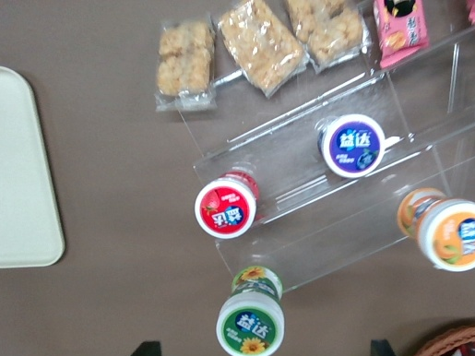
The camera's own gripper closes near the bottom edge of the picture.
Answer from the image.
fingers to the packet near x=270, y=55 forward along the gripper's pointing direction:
283 mm
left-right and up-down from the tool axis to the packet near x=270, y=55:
left by 16 mm and up by 211 mm
